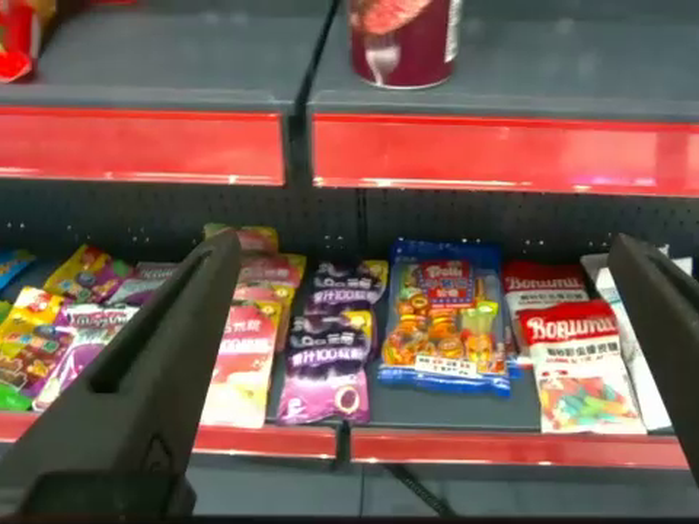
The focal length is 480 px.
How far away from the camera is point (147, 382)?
8.3cm

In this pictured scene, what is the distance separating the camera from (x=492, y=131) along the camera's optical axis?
0.846 ft

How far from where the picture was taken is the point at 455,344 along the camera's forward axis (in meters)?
0.59

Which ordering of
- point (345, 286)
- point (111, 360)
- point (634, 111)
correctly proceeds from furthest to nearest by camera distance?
point (345, 286) → point (634, 111) → point (111, 360)

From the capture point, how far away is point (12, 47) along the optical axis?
1.038ft

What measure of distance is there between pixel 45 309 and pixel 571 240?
769mm

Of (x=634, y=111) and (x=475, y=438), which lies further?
(x=475, y=438)

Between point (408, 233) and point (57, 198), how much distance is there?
1.713 feet

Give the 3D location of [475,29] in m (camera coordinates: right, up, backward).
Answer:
(0.091, 0.168, -0.341)

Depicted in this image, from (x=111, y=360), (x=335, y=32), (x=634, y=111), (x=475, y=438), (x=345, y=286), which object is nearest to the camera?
(x=111, y=360)

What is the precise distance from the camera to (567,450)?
544 mm

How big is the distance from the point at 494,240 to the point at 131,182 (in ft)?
1.76

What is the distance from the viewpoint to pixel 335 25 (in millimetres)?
357

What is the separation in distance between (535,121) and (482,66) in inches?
2.64

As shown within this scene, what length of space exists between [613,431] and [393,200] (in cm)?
40.4

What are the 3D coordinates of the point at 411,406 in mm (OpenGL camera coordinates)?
(75, -175, -571)

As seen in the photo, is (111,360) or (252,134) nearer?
(111,360)

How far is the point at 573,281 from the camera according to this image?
0.67 metres

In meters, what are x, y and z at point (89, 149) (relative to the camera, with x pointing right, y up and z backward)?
(-0.151, 0.066, -0.294)

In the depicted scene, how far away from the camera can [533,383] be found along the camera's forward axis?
578 mm

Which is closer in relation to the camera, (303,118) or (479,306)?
(303,118)

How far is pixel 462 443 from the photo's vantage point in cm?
55.3

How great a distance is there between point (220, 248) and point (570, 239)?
2.246ft
